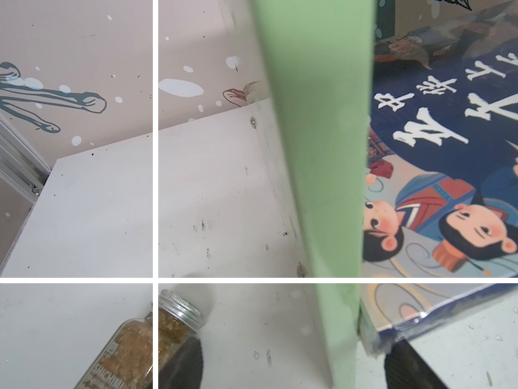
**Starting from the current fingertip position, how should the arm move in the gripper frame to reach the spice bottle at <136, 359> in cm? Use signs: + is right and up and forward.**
-10, -10, 6

